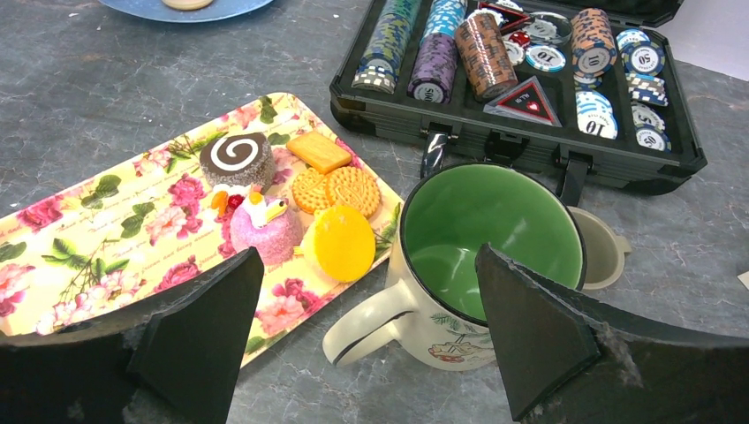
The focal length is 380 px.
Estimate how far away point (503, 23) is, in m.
0.402
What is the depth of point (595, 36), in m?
0.377
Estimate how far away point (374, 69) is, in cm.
34.4
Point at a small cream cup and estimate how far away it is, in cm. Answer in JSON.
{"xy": [605, 252], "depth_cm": 27.7}
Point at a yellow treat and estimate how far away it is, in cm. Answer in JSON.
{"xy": [340, 243], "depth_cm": 27.4}
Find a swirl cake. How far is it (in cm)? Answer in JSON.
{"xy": [236, 156], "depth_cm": 31.1}
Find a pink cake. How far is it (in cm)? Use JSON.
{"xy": [265, 228], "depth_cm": 28.4}
